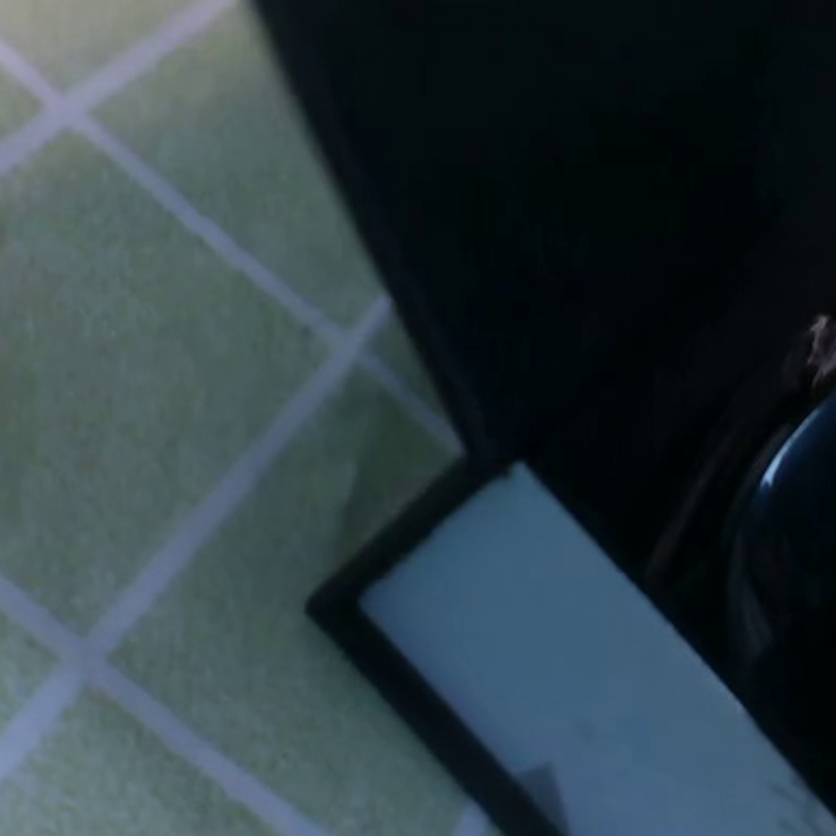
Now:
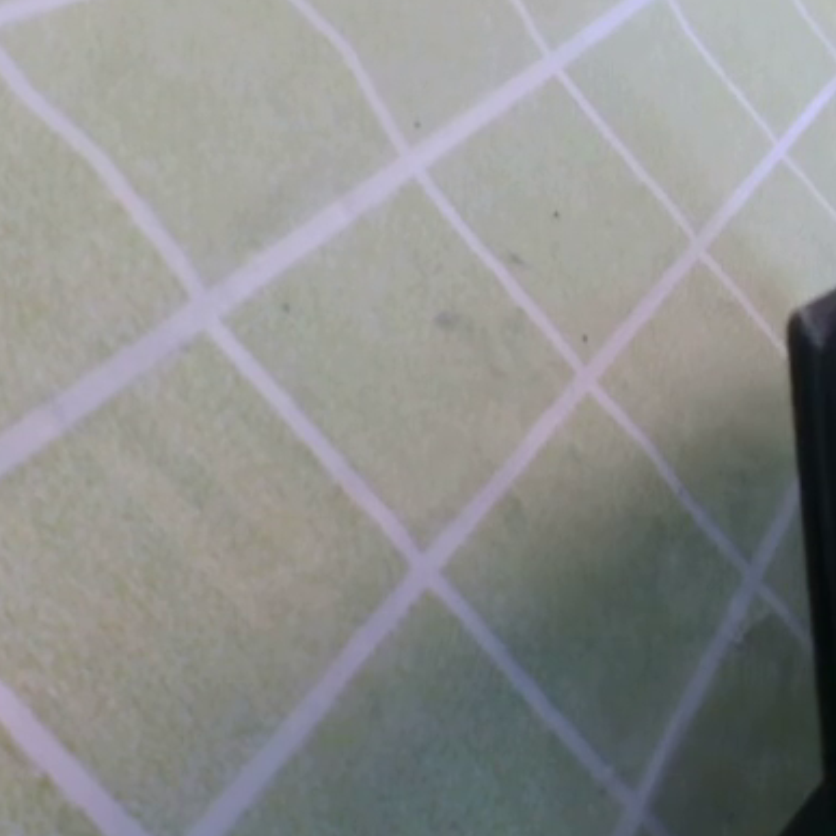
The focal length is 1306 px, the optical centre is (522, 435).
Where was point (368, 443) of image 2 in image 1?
out of view
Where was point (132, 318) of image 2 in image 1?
out of view
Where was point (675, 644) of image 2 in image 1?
hidden
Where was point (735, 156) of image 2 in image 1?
out of view
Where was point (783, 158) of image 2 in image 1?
out of view
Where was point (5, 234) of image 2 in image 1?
out of view
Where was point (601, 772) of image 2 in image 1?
[306, 314]
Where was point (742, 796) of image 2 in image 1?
hidden
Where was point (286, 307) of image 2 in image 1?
out of view
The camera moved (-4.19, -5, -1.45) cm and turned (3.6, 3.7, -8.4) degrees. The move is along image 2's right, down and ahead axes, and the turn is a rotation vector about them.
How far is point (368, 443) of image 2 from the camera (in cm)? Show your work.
Match in image 1: out of view, so can't triangulate
Depth by eye ≈ 15.9 cm
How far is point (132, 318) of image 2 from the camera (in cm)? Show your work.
Match in image 1: out of view, so can't triangulate
Depth by eye ≈ 14.5 cm
